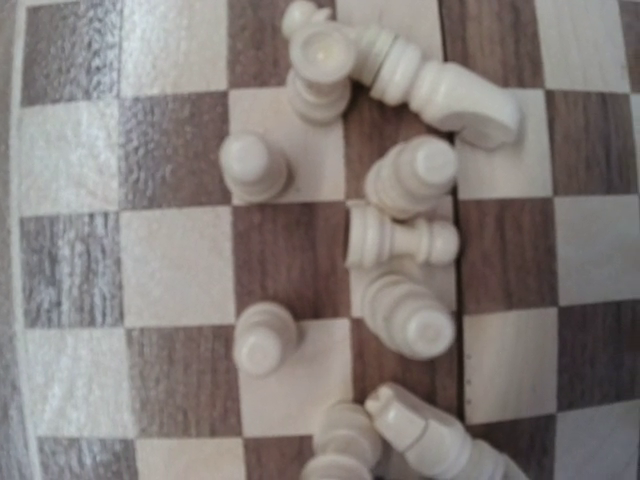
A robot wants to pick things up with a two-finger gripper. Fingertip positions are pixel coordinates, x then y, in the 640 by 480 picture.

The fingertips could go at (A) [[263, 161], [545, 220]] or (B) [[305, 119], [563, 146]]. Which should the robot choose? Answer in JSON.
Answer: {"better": "A", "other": "blocked"}

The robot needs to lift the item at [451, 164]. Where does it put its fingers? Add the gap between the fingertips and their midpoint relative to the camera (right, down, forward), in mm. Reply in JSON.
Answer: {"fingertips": [[267, 181], [536, 229]], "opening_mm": 67, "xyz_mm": [22, -8, 120]}

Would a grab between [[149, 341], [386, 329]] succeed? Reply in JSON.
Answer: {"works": false, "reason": "blocked"}

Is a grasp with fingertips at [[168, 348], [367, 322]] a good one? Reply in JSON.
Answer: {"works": false, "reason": "blocked"}

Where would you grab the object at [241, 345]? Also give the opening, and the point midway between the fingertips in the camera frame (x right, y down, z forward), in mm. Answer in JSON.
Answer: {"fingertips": [[229, 251], [300, 410]], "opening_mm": 43, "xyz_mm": [-12, 22, 123]}

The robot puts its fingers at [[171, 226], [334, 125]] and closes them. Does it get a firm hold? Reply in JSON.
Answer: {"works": false, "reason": "blocked"}

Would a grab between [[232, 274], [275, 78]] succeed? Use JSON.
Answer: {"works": false, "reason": "blocked"}

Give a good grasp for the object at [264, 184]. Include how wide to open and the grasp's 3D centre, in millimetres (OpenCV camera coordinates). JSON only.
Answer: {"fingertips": [[252, 228], [256, 121]], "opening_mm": 26, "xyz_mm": [-15, -16, 123]}

